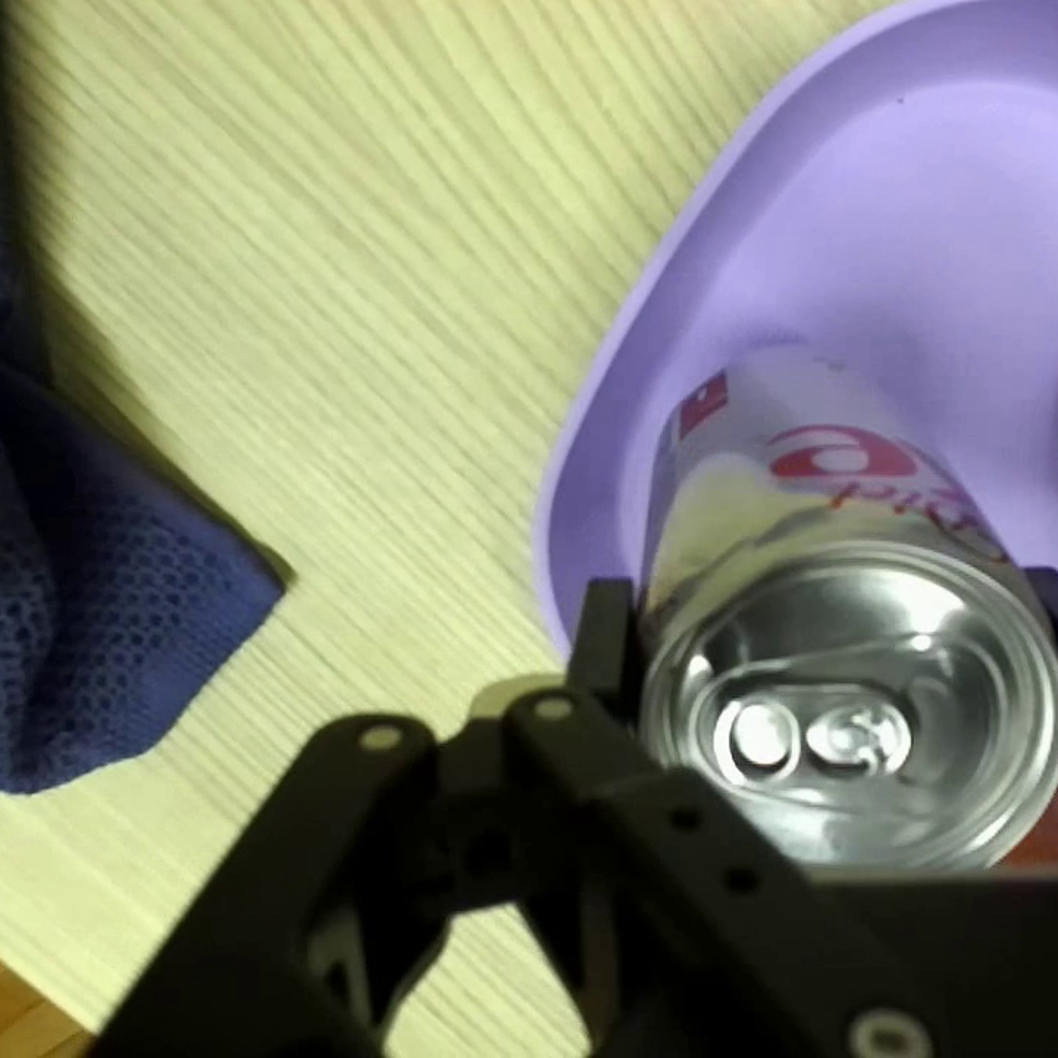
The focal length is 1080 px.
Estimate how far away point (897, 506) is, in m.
0.147
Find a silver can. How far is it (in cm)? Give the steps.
Location: (857, 695)
Endpoints: (644, 606), (1044, 612)
Size in pixels = √((1044 − 644)² + (612 − 606)²) = 400 px
True size ≈ 5.1 cm
Distance = focal length × true size ÷ size in pixels = 1080 × 5.1 ÷ 400 = 13.8 cm
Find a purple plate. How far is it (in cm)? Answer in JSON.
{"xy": [1014, 159], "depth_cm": 22.2}
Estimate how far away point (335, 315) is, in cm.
25.0
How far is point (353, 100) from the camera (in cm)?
23.6
